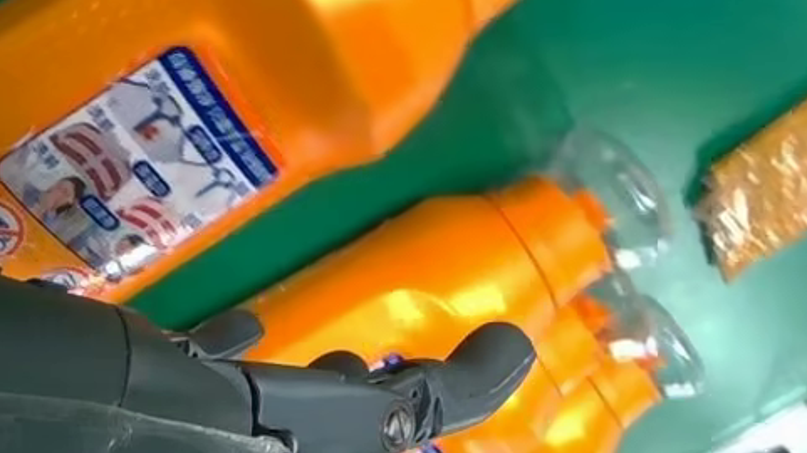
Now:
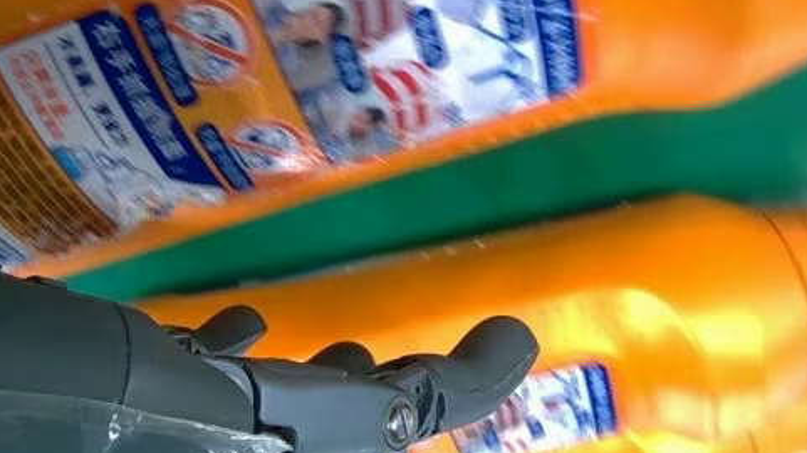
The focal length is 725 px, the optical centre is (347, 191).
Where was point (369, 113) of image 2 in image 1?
[128, 239]
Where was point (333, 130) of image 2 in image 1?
[105, 259]
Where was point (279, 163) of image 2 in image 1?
[71, 285]
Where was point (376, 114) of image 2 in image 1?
[134, 239]
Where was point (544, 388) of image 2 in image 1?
hidden
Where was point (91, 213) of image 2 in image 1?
out of view
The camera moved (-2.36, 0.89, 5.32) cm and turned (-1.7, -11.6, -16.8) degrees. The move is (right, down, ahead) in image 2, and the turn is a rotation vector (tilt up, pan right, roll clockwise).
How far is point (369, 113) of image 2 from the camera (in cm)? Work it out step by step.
Match in image 1: (128, 239)
Lens distortion: small
Without the rotation = (128, 239) rotated by (1.7, 11.6, 16.8) degrees = (278, 174)
Shift in x = 278 - 369 = -91 px
Pixels from centre = 278 - 347 = -69 px
Depth = (focal length * move right - pixels from centre * move ahead) / shift = (725 * (-2.36) - (-69) * 5.32) / (-91) = (-1711 - (-367.08)) / (-91) = -1343.92 / (-91) = 14.8 cm
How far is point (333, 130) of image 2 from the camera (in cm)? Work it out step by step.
Match in image 1: (105, 259)
Lens distortion: small
Without the rotation = (105, 259) rotated by (1.7, 11.6, 16.8) degrees = (252, 186)
Shift in x = 252 - 333 = -81 px
Pixels from centre = 252 - 347 = -95 px
Depth = (focal length * move right - pixels from centre * move ahead) / shift = (725 * (-2.36) - (-95) * 5.32) / (-81) = (-1711 - (-505.4)) / (-81) = -1205.6 / (-81) = 14.9 cm
